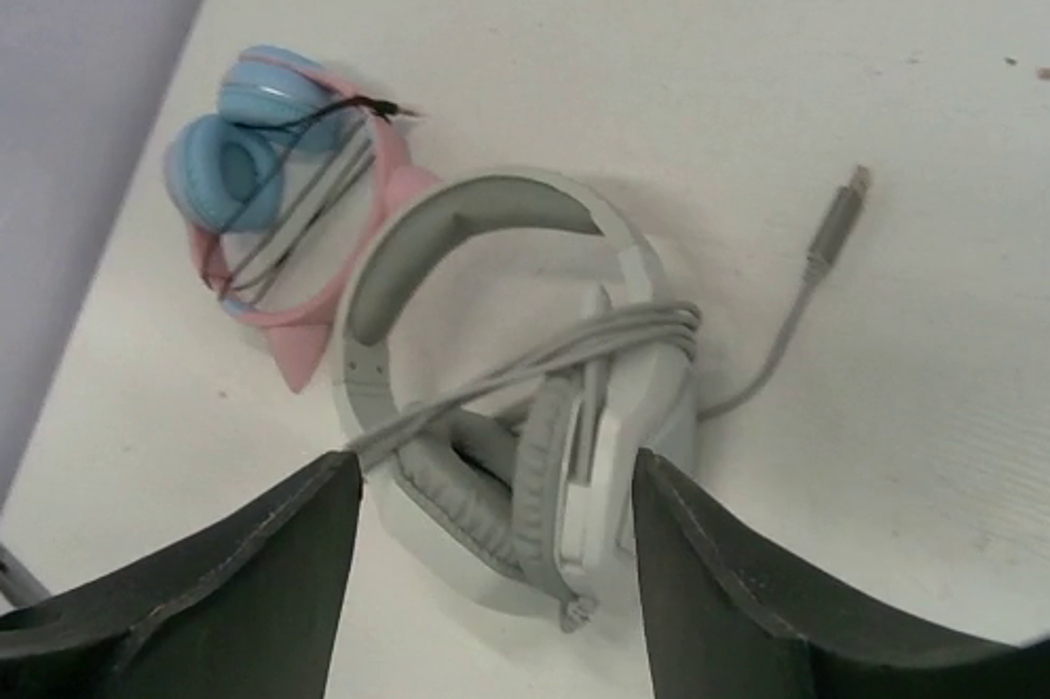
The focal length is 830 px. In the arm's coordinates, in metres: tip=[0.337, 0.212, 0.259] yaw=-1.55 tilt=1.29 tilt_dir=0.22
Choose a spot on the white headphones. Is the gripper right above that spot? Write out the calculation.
White headphones: at (552, 360)
Going straight down, the gripper lands at: (844, 588)
Gap right in the image ≈ -0.075 m
Gap up in the image ≈ 0.083 m
Image right, in the arm's axes = (cos(yaw), sin(yaw)) = (cos(-1.55), sin(-1.55)) = (0.021, -1.000)
Image up, in the arm's axes = (-sin(yaw), cos(yaw)) = (1.000, 0.021)
Move = gap right × image right + gap up × image up = -0.075 × (0.021, -1.000) + 0.083 × (1.000, 0.021) = (0.081, 0.077) m
Target = tip + move = (0.337, 0.212) + (0.081, 0.077) = (0.418, 0.289) m
Distance to move = √(0.081² + 0.077²) = 0.112 m
Lined up (within 0.02 m)? 0.112 ≥ 0.02, so no
